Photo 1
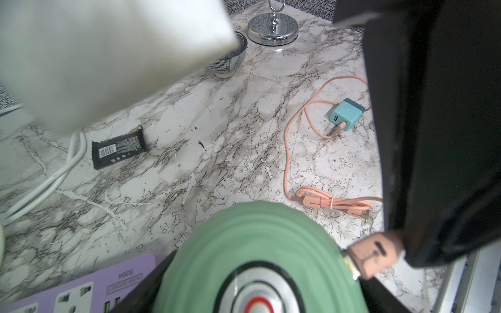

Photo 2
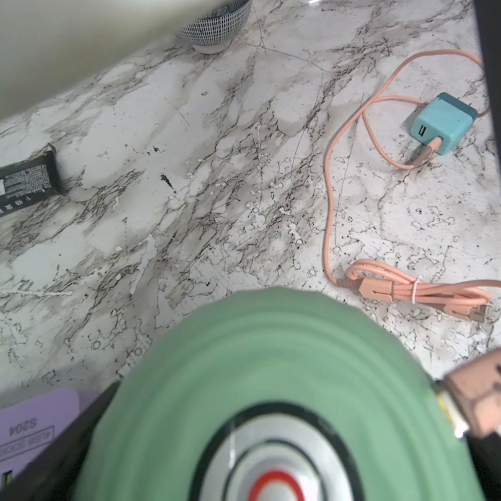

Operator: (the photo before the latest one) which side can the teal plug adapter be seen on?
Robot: Right.
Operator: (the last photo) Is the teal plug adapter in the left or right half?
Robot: Right.
